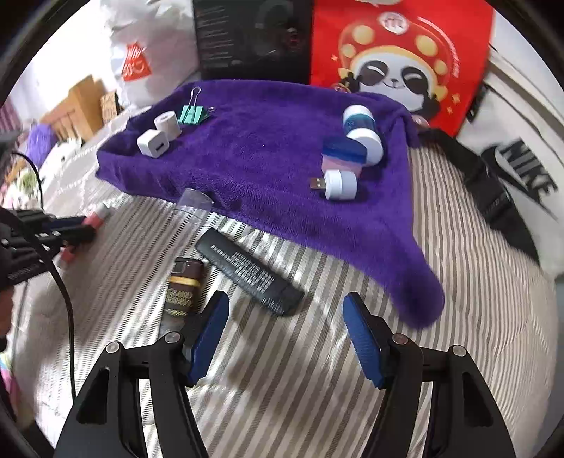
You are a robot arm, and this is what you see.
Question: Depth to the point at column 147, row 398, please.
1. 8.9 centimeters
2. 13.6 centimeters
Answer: 1.

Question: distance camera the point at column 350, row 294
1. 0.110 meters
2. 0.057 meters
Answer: 1.

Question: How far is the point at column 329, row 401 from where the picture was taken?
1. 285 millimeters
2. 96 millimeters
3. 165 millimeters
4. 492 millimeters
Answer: 2.

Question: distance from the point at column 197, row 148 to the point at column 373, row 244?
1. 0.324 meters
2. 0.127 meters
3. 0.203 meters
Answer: 3.

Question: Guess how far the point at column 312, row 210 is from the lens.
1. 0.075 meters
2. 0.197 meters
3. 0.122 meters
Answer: 3.

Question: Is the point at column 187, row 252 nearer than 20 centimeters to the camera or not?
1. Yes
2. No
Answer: 1.

